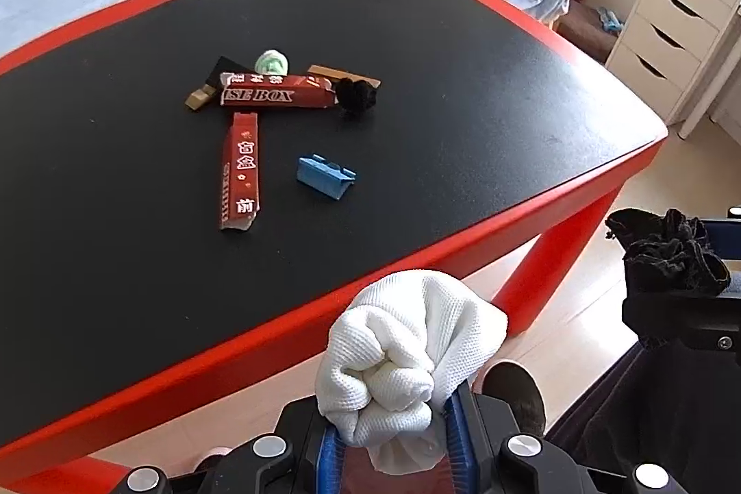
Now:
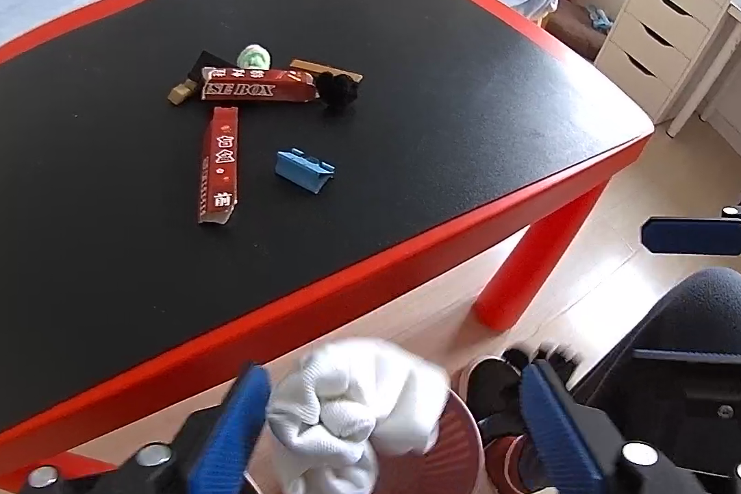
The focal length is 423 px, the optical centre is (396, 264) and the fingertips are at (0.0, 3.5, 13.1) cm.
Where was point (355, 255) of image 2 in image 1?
[377, 262]
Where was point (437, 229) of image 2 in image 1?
[457, 236]
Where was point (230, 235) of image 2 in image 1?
[252, 242]
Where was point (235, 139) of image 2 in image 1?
[256, 145]
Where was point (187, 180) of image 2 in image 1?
[207, 186]
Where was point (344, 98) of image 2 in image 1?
[363, 104]
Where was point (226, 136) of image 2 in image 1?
[246, 141]
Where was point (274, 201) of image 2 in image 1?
[297, 207]
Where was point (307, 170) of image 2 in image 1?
[328, 177]
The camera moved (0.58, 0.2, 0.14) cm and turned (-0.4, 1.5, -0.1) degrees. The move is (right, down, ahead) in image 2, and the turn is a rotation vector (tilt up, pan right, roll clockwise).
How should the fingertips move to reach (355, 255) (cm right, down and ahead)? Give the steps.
Match in image 1: (377, 262)
Lens distortion: too large to triangulate
Estimated depth ≈ 22.8 cm
Right of the camera = (x - centre x) × depth / focal length = (355 - 396) × 22.8 / 423 = -2.2 cm
Down from the camera = (y - centre y) × depth / focal length = (255 - 264) × 22.8 / 423 = -0.5 cm
Offset = (right, down, depth) - fingertips = (-2.2, -0.5, 22.8) - (0.0, 3.5, 13.1) = (-2.2, -4.0, 9.7) cm
Between the fingers? no
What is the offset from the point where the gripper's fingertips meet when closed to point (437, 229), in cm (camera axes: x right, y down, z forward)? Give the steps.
Match in image 1: (457, 236)
Lens distortion: small
Without the rotation = (457, 236) rotated by (0.4, -1.5, 0.1) degrees = (446, 233)
Parallax in x = 446 - 437 = 9 px, too small to triangulate
Estimated depth ≈ 24.8 cm
Right of the camera = (x - centre x) × depth / focal length = (437 - 396) × 24.8 / 423 = 2.4 cm
Down from the camera = (y - centre y) × depth / focal length = (229 - 264) × 24.8 / 423 = -2.1 cm
Offset = (right, down, depth) - fingertips = (2.4, -2.1, 24.8) - (0.0, 3.5, 13.1) = (2.4, -5.6, 11.7) cm
Between the fingers? no
